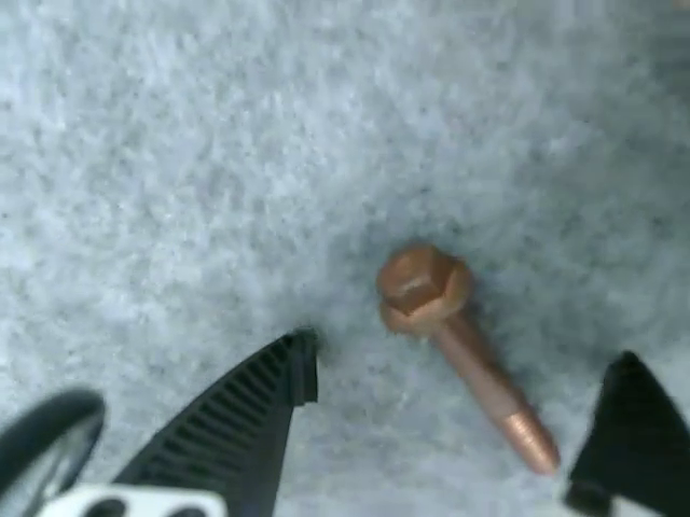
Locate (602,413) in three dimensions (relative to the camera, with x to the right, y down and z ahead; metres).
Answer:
(0.050, 0.030, 0.094)

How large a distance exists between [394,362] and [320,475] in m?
0.050

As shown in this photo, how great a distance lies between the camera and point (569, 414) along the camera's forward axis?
0.415 feet

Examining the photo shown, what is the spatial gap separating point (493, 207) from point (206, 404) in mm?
71

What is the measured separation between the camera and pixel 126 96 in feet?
0.316

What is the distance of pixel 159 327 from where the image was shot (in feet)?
0.407

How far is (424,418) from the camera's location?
0.433 ft

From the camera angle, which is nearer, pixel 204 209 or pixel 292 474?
pixel 204 209

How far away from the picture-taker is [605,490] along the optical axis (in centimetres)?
7.8

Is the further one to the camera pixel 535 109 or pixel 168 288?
pixel 168 288

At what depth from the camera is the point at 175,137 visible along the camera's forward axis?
100mm

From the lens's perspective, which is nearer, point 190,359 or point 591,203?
point 591,203

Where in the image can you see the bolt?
(431, 291)

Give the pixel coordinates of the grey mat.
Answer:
(163, 162)

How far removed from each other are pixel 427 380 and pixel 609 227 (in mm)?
56

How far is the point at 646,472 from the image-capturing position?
0.081 m

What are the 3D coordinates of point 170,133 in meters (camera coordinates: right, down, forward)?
(-0.035, -0.026, 0.099)

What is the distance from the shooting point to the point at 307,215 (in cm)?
10.6

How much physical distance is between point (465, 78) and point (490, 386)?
0.069 meters
